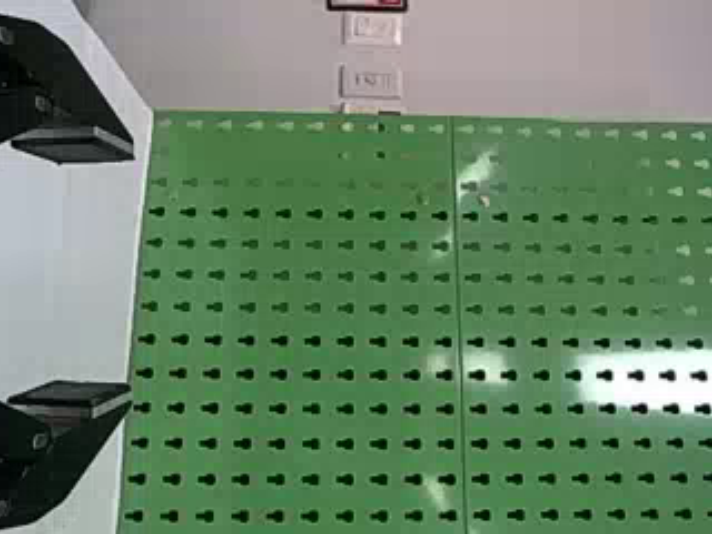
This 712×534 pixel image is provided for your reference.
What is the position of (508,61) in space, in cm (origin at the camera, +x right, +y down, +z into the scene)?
(32.2, -43.6, 102.9)

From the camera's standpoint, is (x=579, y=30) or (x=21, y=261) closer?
(x=21, y=261)

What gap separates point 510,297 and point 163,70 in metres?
0.805

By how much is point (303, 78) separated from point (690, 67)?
0.840 meters

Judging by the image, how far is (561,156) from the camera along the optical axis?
2.692 feet

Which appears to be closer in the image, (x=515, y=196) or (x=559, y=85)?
(x=515, y=196)

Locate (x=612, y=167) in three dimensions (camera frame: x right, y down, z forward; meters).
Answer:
(0.432, -0.167, 0.823)

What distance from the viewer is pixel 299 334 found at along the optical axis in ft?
2.394

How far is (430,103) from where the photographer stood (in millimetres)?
1002

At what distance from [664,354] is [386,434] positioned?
456mm

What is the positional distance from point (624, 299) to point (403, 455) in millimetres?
428

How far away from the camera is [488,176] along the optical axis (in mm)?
804

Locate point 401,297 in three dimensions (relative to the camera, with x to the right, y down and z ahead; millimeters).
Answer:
(70, 47, 753)

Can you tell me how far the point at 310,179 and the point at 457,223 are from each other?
0.815 ft

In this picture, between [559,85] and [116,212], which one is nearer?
[116,212]

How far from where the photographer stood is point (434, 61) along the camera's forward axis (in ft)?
3.331

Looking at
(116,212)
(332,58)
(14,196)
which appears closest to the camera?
(14,196)

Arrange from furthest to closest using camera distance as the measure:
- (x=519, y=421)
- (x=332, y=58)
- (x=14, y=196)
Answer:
(x=332, y=58)
(x=519, y=421)
(x=14, y=196)

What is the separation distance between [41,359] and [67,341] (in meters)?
0.049

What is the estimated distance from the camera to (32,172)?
498mm

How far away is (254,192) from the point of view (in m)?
0.769

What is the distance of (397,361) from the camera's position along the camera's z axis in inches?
28.86

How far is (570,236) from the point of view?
2.598ft
